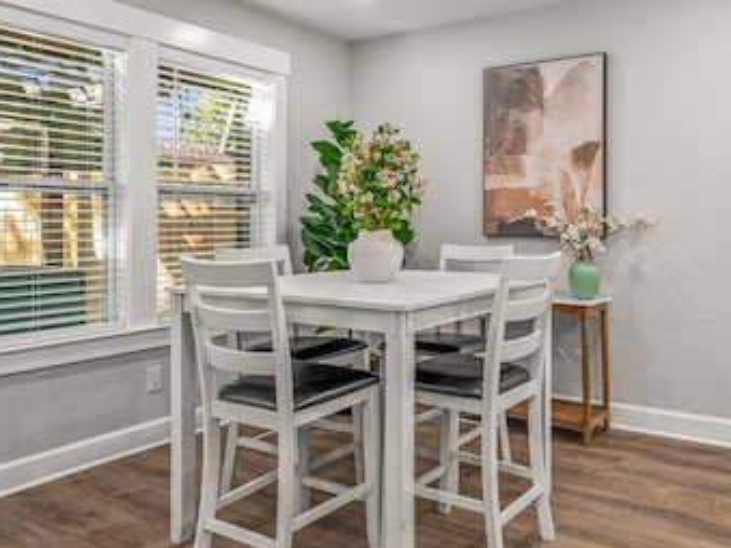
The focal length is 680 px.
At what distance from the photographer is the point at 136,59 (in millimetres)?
3590

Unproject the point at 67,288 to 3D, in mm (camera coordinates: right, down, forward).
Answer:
(-1380, 51, 3506)

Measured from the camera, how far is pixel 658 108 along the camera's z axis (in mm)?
3451

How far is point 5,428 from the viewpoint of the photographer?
129 inches

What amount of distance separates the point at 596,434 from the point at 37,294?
2851mm

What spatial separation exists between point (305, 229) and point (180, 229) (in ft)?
2.54

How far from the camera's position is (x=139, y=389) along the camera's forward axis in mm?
3760

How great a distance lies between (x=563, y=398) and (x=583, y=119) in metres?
1.64

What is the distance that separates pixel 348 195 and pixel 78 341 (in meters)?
1.62

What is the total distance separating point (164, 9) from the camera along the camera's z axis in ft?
12.2

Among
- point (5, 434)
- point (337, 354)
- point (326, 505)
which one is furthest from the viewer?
point (5, 434)

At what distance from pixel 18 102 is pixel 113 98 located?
0.45 m

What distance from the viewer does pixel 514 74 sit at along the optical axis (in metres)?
3.98

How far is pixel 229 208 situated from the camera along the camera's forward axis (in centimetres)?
423

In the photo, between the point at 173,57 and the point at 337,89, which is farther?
the point at 337,89

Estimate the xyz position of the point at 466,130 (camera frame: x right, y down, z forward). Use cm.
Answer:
(66, -93, 428)

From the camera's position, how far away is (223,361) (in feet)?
7.30

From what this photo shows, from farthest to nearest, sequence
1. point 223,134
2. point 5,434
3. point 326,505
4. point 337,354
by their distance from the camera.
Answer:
point 223,134, point 5,434, point 337,354, point 326,505

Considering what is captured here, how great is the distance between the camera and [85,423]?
11.7ft

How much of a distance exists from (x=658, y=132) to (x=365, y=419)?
225cm

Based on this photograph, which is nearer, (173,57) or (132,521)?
(132,521)

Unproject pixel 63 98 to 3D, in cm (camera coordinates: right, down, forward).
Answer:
(-140, -84, 341)

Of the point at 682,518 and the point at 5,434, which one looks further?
the point at 5,434
